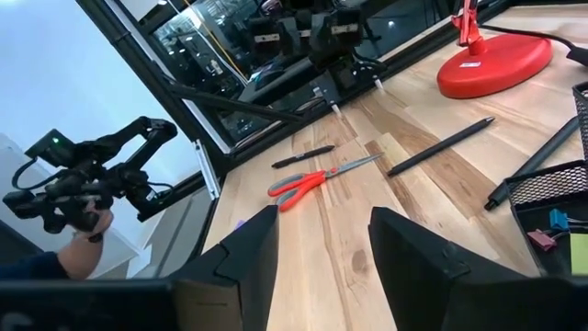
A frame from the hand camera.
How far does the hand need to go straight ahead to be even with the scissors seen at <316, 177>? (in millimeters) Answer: 338mm.
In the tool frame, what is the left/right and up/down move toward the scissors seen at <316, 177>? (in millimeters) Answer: Right by 15mm / down by 126mm.
